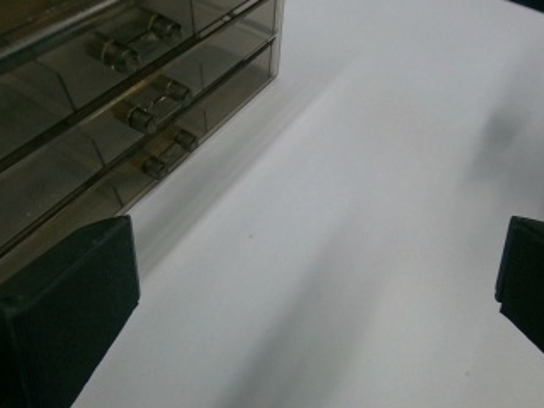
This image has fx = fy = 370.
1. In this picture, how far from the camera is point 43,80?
~132mm
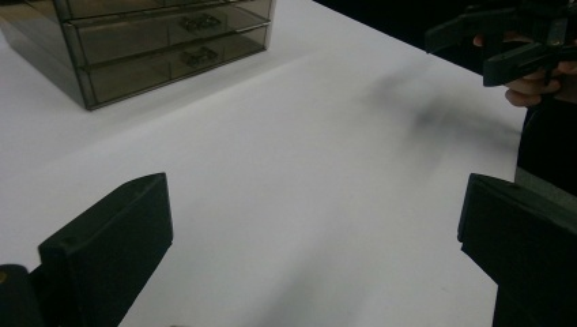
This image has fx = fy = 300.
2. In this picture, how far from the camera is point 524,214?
~67mm
